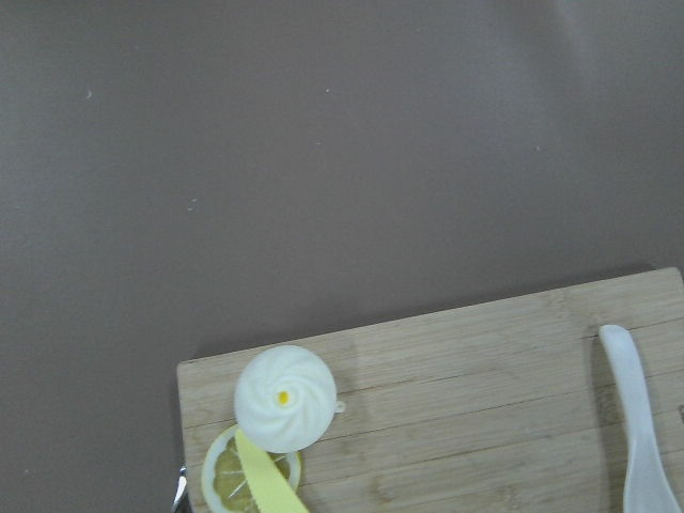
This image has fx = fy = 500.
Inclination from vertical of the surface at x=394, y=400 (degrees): 89
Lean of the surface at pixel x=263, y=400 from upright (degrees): 70
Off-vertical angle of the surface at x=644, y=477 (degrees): 81
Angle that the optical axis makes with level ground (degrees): 76
